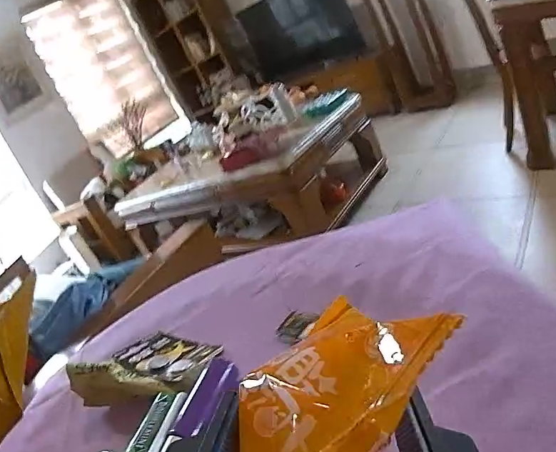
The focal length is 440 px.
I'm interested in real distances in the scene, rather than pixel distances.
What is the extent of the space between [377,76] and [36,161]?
2.719 m

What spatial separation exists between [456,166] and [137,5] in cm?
354.9

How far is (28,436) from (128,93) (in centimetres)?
399.2

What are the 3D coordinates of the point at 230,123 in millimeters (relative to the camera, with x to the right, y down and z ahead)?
(-267, -566, 2380)

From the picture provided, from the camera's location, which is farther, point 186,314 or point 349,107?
point 349,107

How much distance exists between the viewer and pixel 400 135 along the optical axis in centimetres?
268.6

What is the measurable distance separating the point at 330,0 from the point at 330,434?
3487mm

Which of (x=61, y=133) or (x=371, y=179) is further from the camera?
(x=61, y=133)

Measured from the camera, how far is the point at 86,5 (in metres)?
3.582

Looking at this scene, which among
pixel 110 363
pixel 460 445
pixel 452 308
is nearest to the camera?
pixel 460 445

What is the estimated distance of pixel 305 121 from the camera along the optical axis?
2.017 meters

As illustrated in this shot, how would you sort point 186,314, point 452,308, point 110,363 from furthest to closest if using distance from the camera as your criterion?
point 186,314
point 110,363
point 452,308

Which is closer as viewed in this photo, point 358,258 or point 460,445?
point 460,445

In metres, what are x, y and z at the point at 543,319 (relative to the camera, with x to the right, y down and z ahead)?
(0.152, 0.049, 0.214)

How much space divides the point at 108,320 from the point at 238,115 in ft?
5.487

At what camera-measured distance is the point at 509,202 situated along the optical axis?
5.145ft

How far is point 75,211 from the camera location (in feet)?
9.635

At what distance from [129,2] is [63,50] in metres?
0.916

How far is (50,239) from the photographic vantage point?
319.3 centimetres

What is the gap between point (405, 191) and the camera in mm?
2007

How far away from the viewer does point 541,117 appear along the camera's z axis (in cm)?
158.4

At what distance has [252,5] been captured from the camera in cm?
346.1

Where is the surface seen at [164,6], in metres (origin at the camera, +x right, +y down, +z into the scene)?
(-1.102, -2.110, 3.732)
